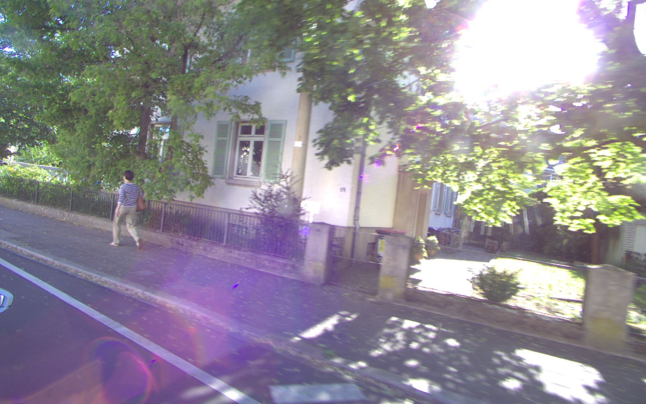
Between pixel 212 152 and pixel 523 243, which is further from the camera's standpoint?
pixel 523 243

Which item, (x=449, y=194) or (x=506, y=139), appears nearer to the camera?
(x=506, y=139)

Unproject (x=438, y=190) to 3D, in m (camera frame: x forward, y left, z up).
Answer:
(16.93, -5.80, 1.01)

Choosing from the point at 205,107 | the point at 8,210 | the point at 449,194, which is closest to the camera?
the point at 205,107

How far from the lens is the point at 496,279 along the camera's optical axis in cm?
546

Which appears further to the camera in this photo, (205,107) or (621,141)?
(205,107)

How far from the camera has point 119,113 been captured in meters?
6.42

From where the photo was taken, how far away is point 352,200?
840 centimetres

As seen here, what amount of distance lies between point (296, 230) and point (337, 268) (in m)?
1.61

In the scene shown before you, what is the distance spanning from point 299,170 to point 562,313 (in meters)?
5.41

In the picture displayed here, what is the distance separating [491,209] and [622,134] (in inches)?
163

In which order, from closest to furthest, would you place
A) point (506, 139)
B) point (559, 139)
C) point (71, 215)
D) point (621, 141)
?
point (621, 141), point (559, 139), point (506, 139), point (71, 215)

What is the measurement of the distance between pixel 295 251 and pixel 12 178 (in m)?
12.5

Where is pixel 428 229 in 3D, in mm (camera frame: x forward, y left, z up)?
(13699, -4283, -735)

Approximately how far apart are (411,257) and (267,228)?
3182 mm

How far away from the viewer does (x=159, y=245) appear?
8260 millimetres

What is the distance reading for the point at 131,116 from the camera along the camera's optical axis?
22.9 feet

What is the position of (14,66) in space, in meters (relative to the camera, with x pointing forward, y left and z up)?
(6.87, 6.42, 2.87)

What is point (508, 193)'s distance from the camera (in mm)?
6833

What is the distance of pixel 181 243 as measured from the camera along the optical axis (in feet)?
26.2

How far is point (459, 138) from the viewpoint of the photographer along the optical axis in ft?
14.6

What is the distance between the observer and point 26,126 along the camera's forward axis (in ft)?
81.5

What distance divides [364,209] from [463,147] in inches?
174
